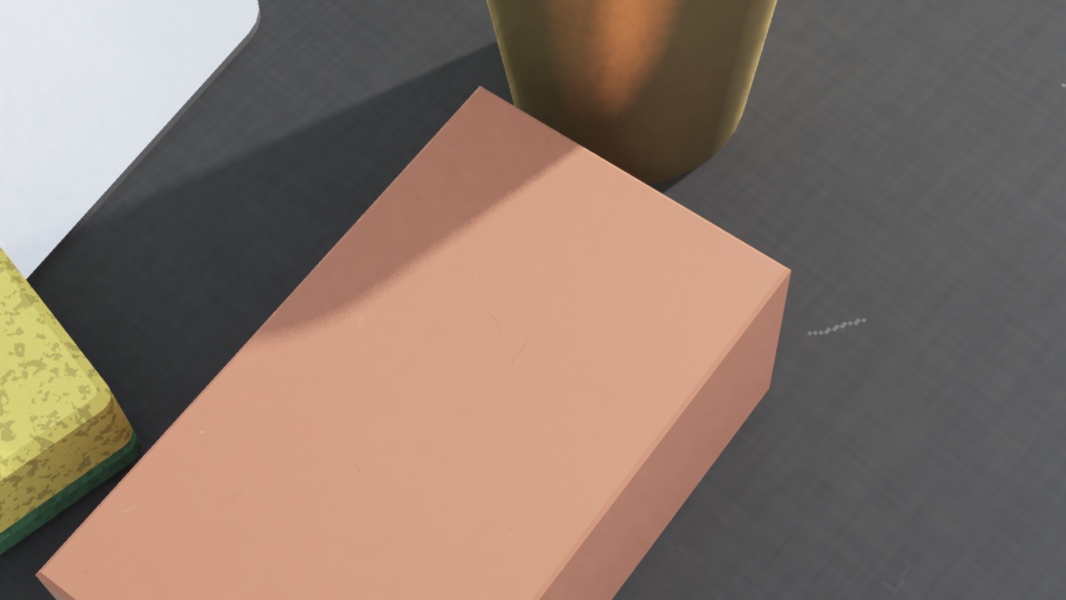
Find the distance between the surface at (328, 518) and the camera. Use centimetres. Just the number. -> 27.4
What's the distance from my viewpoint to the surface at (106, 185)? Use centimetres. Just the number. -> 36.1
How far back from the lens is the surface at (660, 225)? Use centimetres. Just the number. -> 29.8
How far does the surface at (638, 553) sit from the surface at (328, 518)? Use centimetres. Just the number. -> 6.6
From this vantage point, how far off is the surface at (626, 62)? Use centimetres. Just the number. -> 31.3
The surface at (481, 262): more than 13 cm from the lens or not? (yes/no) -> yes
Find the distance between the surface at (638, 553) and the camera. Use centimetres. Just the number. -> 31.3
